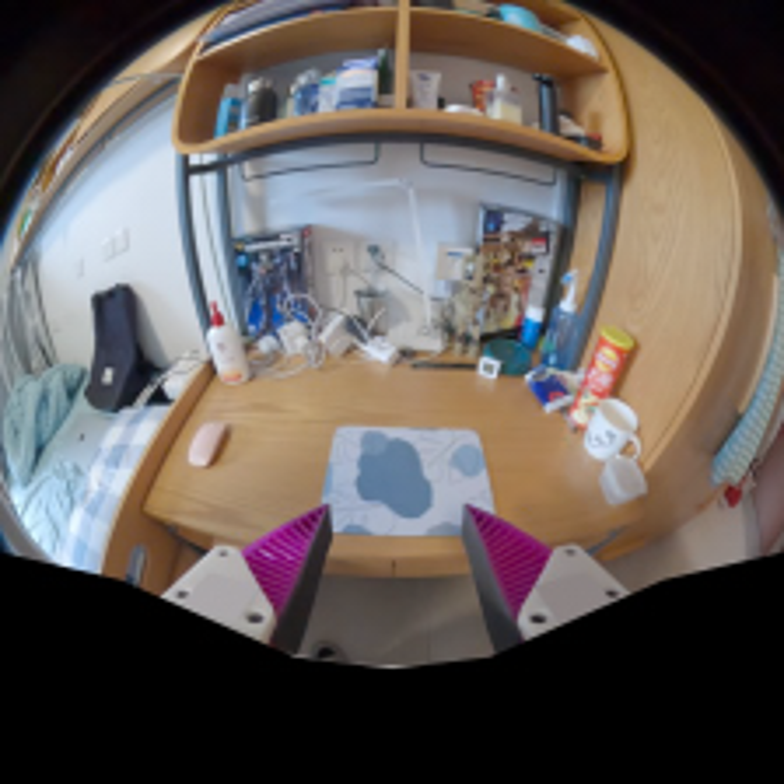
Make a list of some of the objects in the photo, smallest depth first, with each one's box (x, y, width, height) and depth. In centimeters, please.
1. red chip canister: [570, 326, 64, 104], 43.7 cm
2. white mug: [584, 399, 56, 63], 44.0 cm
3. blue patterned mouse pad: [322, 427, 172, 109], 47.6 cm
4. pink computer mouse: [189, 424, 39, 42], 49.9 cm
5. white pump bottle: [206, 301, 46, 84], 60.3 cm
6. clear blue spray bottle: [542, 270, 36, 101], 62.6 cm
7. white power adapter: [318, 315, 36, 42], 71.2 cm
8. white power adapter: [357, 336, 42, 28], 71.3 cm
9. white power adapter: [276, 322, 32, 32], 73.5 cm
10. white power adapter: [256, 336, 28, 18], 77.7 cm

